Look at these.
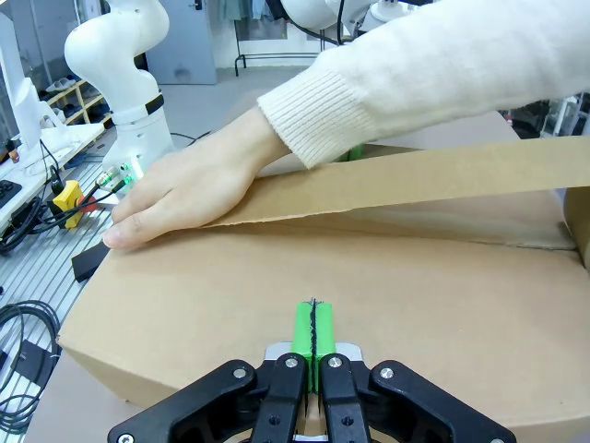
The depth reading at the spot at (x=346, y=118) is 20 cm.
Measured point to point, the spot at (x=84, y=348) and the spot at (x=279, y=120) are 18 cm apart.
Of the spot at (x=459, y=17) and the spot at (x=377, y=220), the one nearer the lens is the spot at (x=459, y=17).
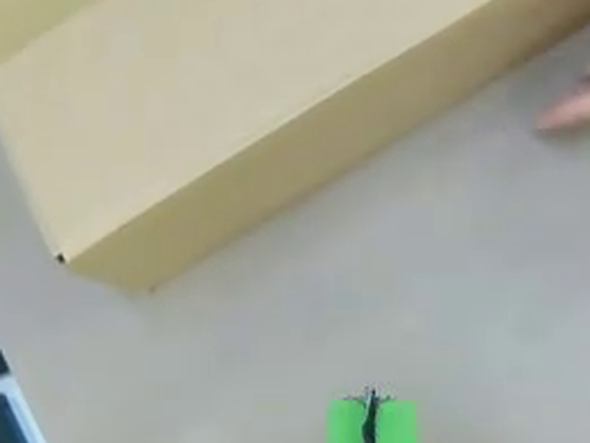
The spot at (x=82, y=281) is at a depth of 45 cm.
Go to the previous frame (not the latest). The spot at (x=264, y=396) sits 9 cm from the camera.
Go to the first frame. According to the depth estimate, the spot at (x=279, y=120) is 20 cm from the camera.
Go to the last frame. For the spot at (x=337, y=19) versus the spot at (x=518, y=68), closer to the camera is the spot at (x=337, y=19).
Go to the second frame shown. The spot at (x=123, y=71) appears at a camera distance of 36 cm.
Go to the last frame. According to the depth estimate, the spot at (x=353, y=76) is 34 cm from the camera.
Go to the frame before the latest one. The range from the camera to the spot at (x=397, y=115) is 20 cm.
